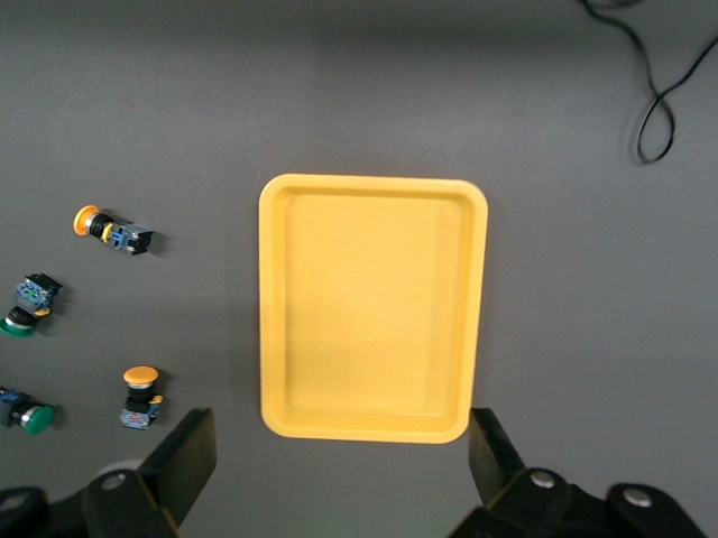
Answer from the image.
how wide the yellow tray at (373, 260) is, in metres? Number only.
0.264
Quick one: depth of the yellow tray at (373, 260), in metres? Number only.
0.542
